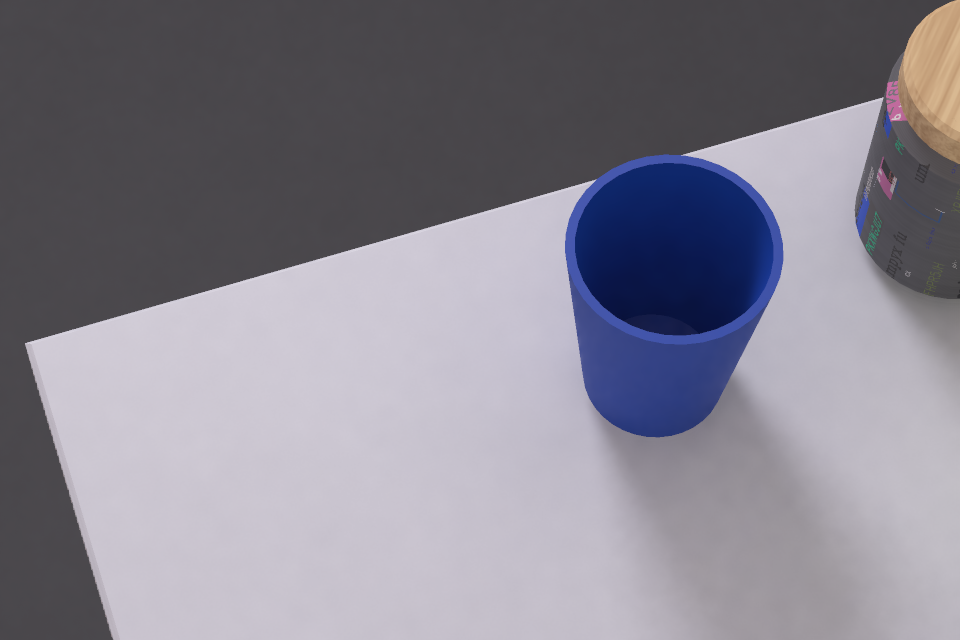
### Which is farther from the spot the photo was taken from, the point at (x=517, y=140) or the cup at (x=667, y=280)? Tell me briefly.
That would be the point at (x=517, y=140).

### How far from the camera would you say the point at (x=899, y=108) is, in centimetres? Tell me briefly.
Around 84.5 cm.

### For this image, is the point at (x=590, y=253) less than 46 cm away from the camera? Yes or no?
No

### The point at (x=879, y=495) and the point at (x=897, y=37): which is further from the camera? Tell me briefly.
That's the point at (x=897, y=37).

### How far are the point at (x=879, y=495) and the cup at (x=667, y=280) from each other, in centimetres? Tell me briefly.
It's about 9.7 cm.

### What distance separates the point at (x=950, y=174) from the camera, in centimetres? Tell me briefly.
It's 83.6 cm away.

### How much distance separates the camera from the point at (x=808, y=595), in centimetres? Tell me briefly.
Looks like 85.2 cm.

